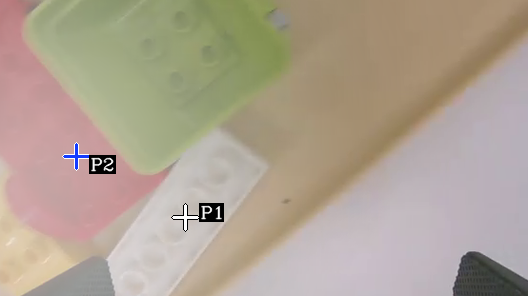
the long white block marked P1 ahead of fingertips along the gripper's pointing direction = 0.06 m
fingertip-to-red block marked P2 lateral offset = Left 0.08 m
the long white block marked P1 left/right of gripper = Left
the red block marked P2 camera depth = 0.15 m
